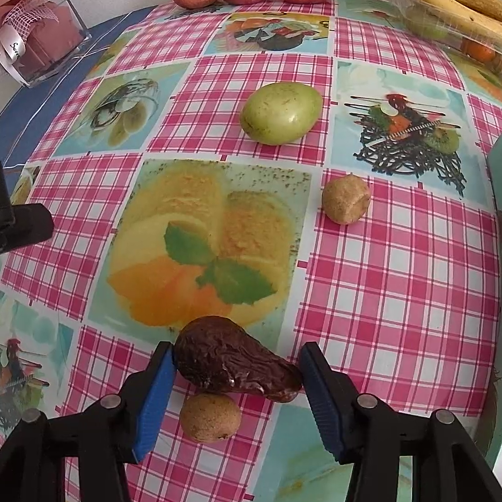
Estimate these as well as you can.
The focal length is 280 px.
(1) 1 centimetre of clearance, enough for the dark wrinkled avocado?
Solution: no
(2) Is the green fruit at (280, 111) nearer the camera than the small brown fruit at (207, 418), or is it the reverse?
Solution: the small brown fruit
